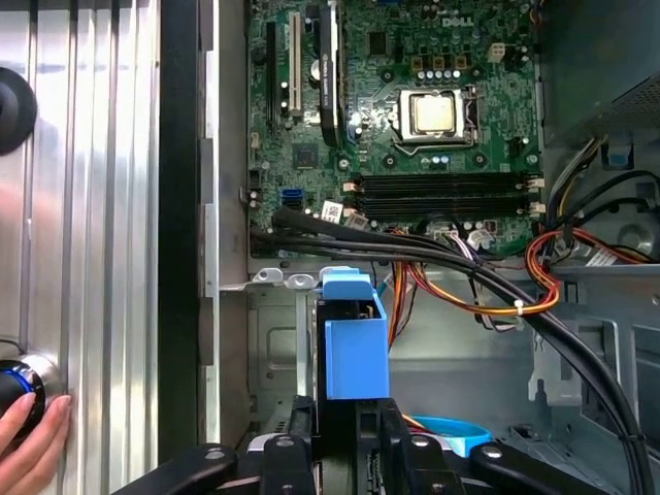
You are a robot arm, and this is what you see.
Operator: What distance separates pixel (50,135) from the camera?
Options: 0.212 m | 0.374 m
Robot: 0.374 m
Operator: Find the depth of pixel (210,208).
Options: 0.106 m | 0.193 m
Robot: 0.193 m
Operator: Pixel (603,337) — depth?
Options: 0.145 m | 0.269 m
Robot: 0.269 m
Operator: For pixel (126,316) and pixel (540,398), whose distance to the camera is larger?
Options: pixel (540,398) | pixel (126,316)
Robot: pixel (126,316)
